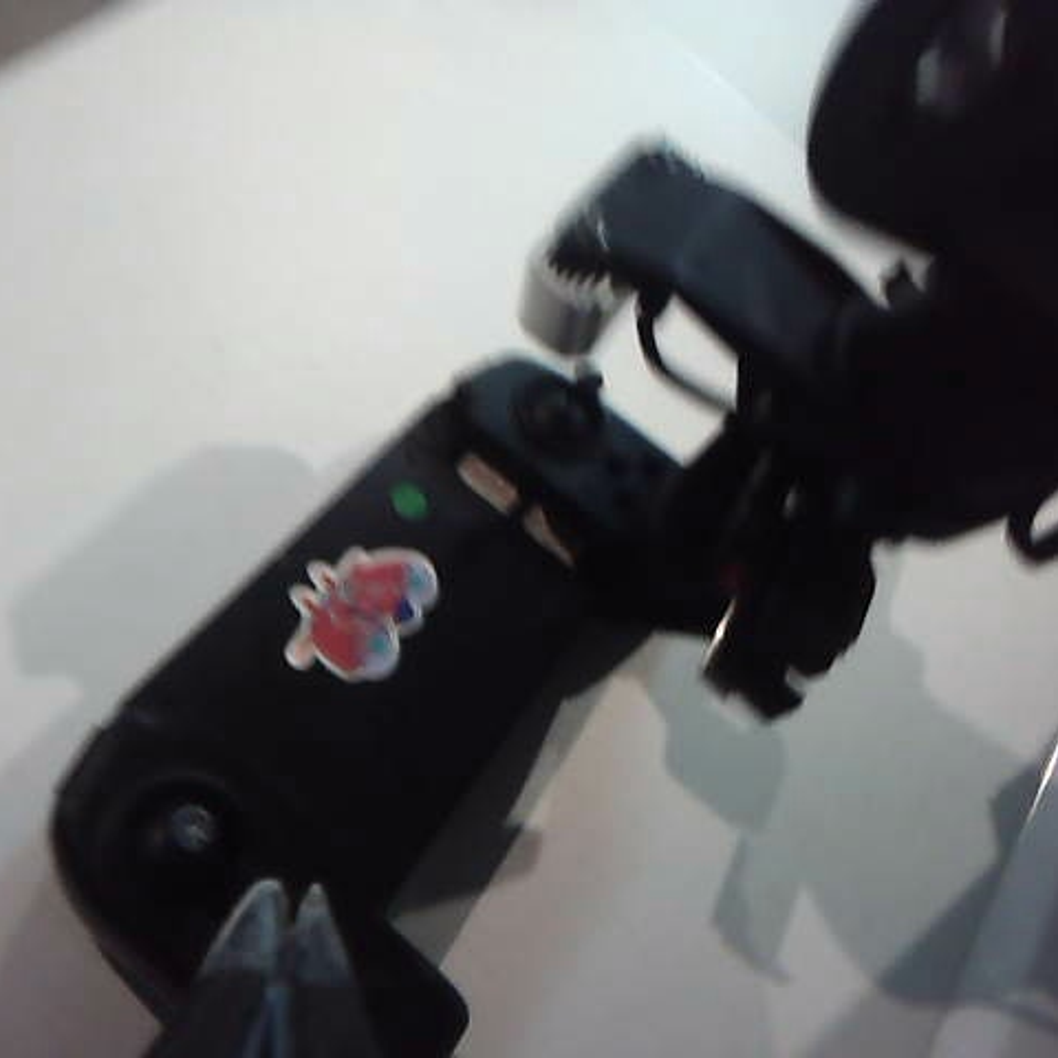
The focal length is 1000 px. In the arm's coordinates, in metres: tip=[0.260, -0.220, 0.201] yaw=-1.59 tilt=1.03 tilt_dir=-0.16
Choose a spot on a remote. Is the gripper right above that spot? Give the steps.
Remote: at (366, 660)
Going straight down, the gripper lands at: (170, 1028)
Error right in the image ~ 0.039 m
Error up in the image ~ 0.089 m
Image right, in the arm's axes = (cos(yaw), sin(yaw)) = (cos(-1.59), sin(-1.59)) = (-0.019, -1.000)
Image up, in the arm's axes = (-sin(yaw), cos(yaw)) = (1.000, -0.019)
Move = error right * image right + error up * image up = 0.039 * (-0.019, -1.000) + 0.089 * (1.000, -0.019) = (0.088, -0.041) m
Goal = tip + move = (0.260, -0.220) + (0.088, -0.041) = (0.348, -0.261) m
Length of the move = sqrt(0.088**2 + (-0.041)**2) = 0.097 m
Lined up (within 0.02 m)? 0.097 >= 0.02, so no
